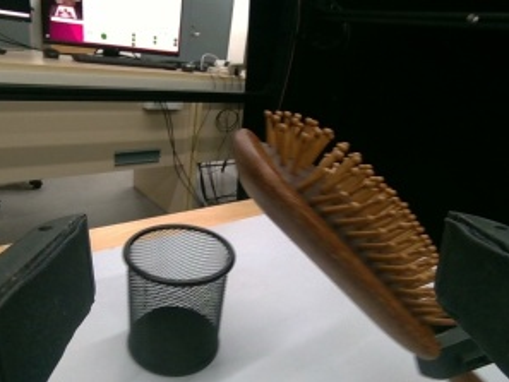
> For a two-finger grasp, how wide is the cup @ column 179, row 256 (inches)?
2.9 in
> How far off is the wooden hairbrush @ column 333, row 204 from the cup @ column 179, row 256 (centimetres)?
21.8 cm
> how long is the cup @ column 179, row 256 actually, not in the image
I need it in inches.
5.0 in
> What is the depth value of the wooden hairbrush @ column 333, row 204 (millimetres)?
139 mm
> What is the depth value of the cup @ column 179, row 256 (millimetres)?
336 mm
